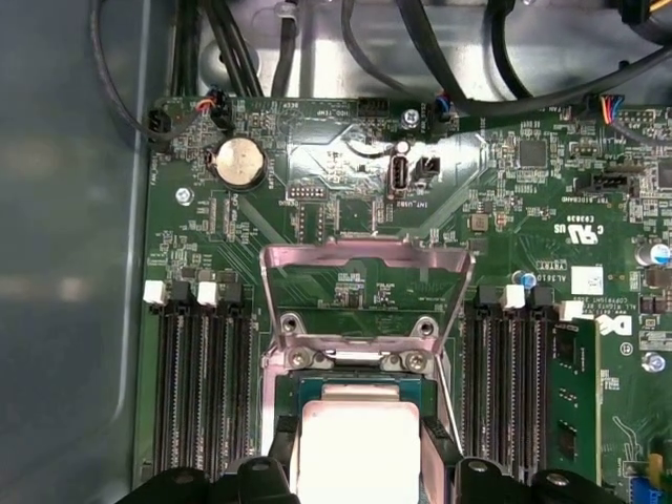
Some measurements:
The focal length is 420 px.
deeper of pixel (8,417) and pixel (402,229) = pixel (402,229)
range pixel (344,413) to pixel (479,23) (inches) = 7.1
pixel (479,23) depth from viewpoint (inches) = 7.5
viewer distance to pixel (344,413) (inches) = 5.7
pixel (181,161) depth estimate (inches) = 7.0
measured depth of pixel (196,478) (inches) = 3.9
camera-to-pixel (39,456) distance (inches) = 4.7
